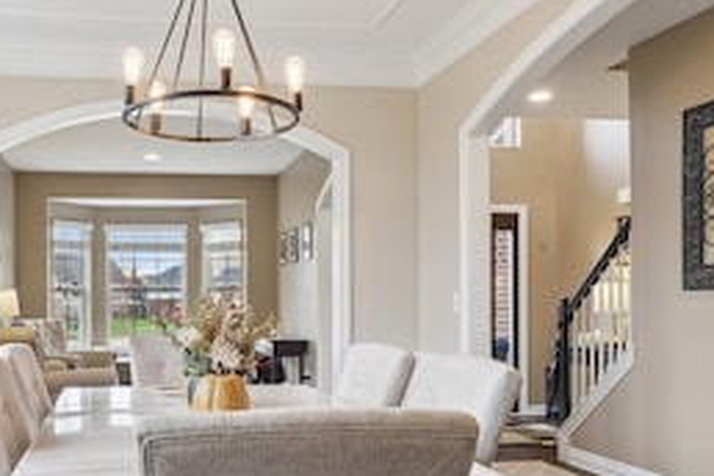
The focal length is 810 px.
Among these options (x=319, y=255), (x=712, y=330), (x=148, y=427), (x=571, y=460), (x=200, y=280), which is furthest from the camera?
(x=200, y=280)

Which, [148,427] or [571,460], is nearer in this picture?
[148,427]

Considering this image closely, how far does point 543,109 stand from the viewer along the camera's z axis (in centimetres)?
676

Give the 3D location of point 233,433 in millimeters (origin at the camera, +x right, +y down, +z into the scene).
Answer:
(-191, 296, 1192)

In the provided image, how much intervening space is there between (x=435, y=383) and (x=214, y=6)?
2.69 metres

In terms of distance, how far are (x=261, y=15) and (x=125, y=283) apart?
22.3 feet

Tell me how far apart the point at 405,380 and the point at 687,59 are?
305cm

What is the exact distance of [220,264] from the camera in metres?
10.8

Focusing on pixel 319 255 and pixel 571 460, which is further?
pixel 319 255

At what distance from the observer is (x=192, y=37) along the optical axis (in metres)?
4.91

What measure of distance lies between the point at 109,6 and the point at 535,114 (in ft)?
12.3

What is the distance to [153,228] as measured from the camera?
10767 millimetres

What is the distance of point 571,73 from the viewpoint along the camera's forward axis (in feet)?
19.6

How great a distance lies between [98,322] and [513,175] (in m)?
5.59

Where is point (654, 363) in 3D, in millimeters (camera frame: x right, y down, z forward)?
(1725, 774, 5223)

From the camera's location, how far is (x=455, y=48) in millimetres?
5011

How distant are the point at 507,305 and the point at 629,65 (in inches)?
140

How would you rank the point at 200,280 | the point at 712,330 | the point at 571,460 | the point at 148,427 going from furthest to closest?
the point at 200,280 → the point at 571,460 → the point at 712,330 → the point at 148,427

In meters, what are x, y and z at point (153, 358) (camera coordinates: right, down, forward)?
(-1.17, 0.69, 4.42)

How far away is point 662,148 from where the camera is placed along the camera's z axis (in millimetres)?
5243

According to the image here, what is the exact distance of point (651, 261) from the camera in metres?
5.31

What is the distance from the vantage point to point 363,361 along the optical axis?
11.0ft

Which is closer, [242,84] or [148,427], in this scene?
[148,427]
